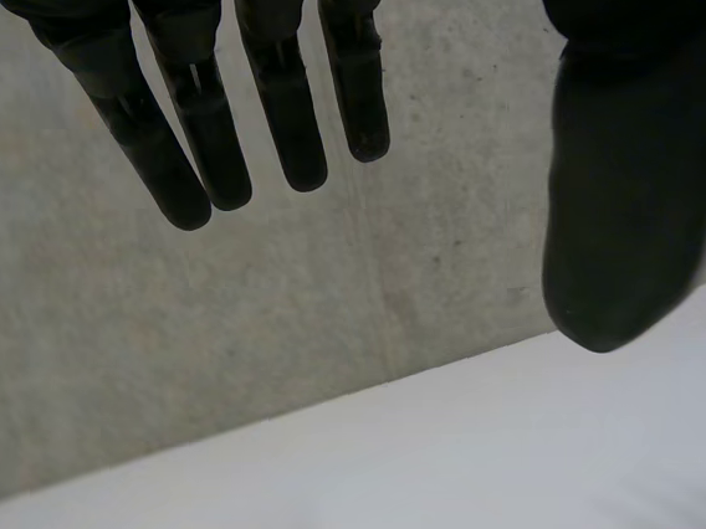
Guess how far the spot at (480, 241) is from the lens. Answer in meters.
~0.72m
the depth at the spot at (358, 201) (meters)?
~0.67m
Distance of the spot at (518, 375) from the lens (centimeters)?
~60cm
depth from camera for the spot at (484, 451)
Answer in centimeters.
~45cm
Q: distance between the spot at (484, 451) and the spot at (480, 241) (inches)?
~14in
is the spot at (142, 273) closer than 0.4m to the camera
no
